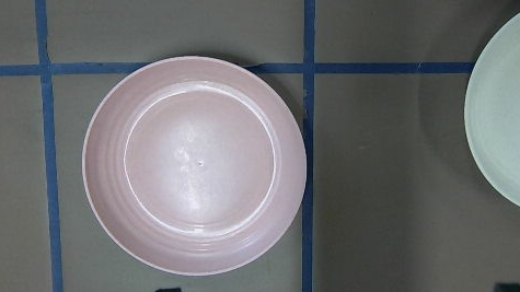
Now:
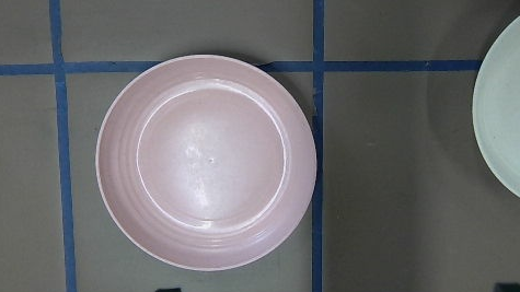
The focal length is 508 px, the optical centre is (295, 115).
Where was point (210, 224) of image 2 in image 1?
[199, 228]
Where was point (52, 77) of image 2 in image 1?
[37, 78]
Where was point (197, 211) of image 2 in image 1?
[186, 215]
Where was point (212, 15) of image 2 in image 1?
[201, 16]
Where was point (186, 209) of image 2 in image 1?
[175, 213]
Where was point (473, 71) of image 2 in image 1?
[465, 74]
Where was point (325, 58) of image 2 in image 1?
[316, 60]
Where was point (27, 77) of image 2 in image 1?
[13, 78]
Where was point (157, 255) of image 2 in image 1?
[144, 259]
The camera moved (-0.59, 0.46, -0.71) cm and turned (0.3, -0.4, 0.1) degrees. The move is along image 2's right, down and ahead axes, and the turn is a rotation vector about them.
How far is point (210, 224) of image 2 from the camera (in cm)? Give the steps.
Same point in image 1: (199, 228)
Lens distortion: small
Corrected for the turn = (199, 228) rotated by (-0.3, 0.4, -0.1) degrees = (203, 231)
Parallax in x = 203 - 210 = -7 px, too small to triangulate
Depth ≈ 49.7 cm
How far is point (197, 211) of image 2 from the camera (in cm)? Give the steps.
Same point in image 1: (186, 215)
Lens distortion: small
Corrected for the turn = (186, 215) rotated by (-0.3, 0.4, -0.1) degrees = (190, 218)
Parallax in x = 190 - 197 = -7 px, too small to triangulate
Depth ≈ 49.7 cm
